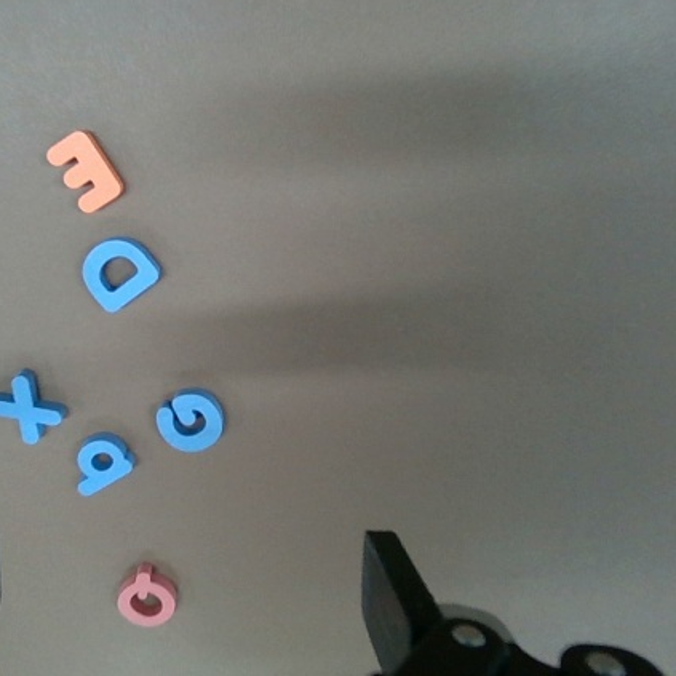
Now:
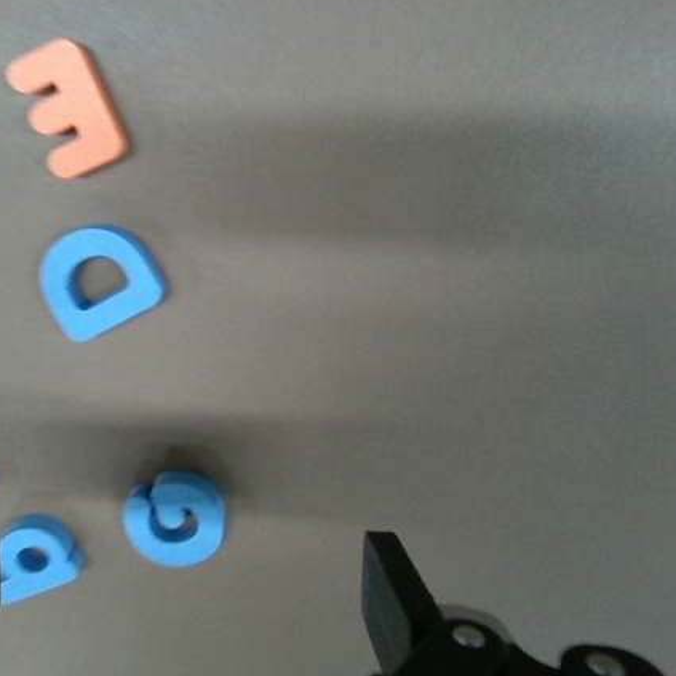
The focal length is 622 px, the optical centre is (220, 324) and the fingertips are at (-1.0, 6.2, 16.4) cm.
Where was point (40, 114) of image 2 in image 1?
[69, 176]
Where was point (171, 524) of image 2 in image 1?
[188, 423]
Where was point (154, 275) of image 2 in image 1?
[153, 263]
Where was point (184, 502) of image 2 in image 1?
[194, 407]
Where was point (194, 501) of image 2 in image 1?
[201, 404]
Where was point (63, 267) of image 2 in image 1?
[95, 267]
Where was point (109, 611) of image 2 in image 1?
[157, 491]
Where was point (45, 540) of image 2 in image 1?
[108, 447]
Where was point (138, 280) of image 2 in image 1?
[143, 268]
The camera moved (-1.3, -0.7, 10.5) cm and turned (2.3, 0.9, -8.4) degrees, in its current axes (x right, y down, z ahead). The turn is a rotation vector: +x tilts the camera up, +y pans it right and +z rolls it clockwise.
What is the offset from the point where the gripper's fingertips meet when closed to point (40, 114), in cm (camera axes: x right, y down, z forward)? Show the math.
Match in image 1: (69, 176)
Lens distortion: small
Corrected for the turn = (69, 176) rotated by (-2.3, -0.9, 8.4) degrees = (81, 181)
Disparity in y = 181 − 114 = 67 px
Pixels from centre = 181 − 324 = -143 px
Depth = (focal length × move down − pixels from centre × move ahead) / disparity = (622 × (-0.7) − (-143) × 10.5) / 67 = (-435.4 − (-1501.5)) / 67 = 1066.1 / 67 = 15.9 cm
Right of the camera = (x − centre x) × depth / focal length = (40 − 220) × 15.9 / 622 = -4.6 cm
Down from the camera = (y − centre y) × depth / focal length = (114 − 324) × 15.9 / 622 = -5.4 cm
Offset = (right, down, depth) − fingertips = (-4.6, -5.4, 15.9) − (-1.0, 6.2, 16.4) = (-3.6, -11.6, -0.5) cm
Between the fingers? no
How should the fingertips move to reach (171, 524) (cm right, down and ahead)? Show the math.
Match in image 1: (188, 423)
Lens distortion: small
Corrected for the turn = (188, 423) rotated by (-2.3, -0.9, 8.4) degrees = (162, 442)
Disparity in y = 442 − 524 = -82 px
Pixels from centre = 442 − 324 = 118 px
Depth = (focal length × move down − pixels from centre × move ahead) / disparity = (622 × (-0.7) − 118 × 10.5) / (-82) = (-435.4 − 1239) / (-82) = -1674.4 / (-82) = 20.4 cm
Right of the camera = (x − centre x) × depth / focal length = (171 − 220) × 20.4 / 622 = -1.6 cm
Down from the camera = (y − centre y) × depth / focal length = (524 − 324) × 20.4 / 622 = 6.6 cm
Offset = (right, down, depth) − fingertips = (-1.6, 6.6, 20.4) − (-1.0, 6.2, 16.4) = (-0.6, 0.4, 4.0) cm
Between the fingers? no
